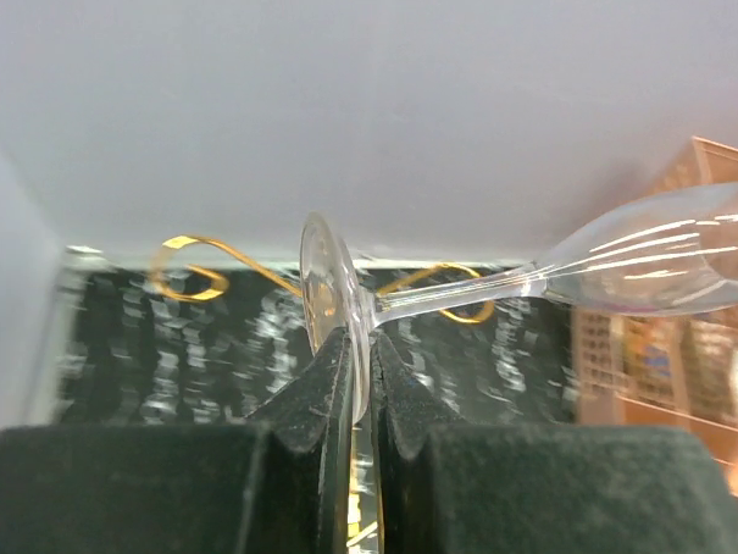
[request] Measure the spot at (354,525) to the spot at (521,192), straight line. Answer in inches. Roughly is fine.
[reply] 19 inches
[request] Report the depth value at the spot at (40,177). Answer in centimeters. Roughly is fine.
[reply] 54 centimeters
